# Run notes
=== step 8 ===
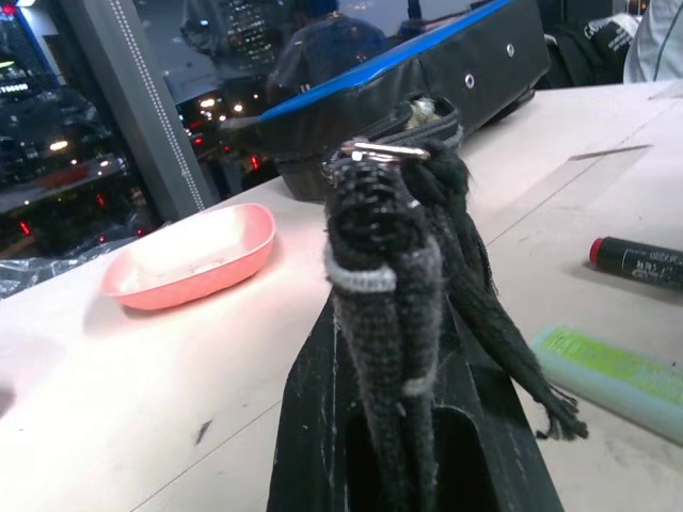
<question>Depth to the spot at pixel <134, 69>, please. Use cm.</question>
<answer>About 69.0cm.</answer>
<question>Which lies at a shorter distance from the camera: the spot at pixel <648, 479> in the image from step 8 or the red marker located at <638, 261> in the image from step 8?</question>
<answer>The spot at pixel <648, 479> in the image from step 8.</answer>
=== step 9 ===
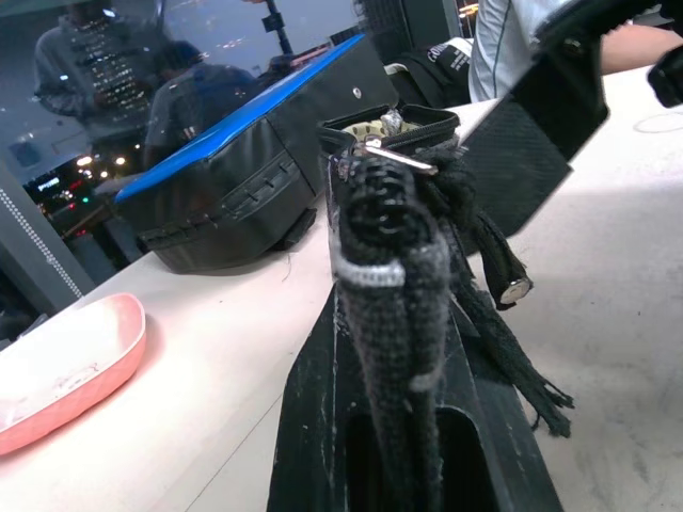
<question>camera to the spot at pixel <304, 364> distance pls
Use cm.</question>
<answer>About 6.9cm.</answer>
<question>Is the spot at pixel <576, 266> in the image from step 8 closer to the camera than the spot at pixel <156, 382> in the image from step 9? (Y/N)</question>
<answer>Y.</answer>
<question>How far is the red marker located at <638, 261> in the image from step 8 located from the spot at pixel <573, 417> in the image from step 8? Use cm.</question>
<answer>About 18.5cm.</answer>
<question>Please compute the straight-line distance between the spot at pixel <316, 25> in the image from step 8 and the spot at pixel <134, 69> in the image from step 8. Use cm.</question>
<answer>About 51.6cm.</answer>
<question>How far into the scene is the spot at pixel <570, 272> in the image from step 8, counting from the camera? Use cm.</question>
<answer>About 24.8cm.</answer>
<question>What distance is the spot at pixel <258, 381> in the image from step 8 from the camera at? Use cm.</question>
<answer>About 23.4cm.</answer>
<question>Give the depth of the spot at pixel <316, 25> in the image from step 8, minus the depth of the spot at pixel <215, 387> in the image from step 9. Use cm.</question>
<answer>75.1cm.</answer>
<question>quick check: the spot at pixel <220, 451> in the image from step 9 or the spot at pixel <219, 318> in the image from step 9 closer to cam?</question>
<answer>The spot at pixel <220, 451> in the image from step 9.</answer>
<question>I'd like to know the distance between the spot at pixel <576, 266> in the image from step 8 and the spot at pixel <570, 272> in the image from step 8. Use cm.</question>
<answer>About 0.8cm.</answer>
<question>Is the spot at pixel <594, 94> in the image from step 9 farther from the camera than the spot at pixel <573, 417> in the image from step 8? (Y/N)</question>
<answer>Y.</answer>
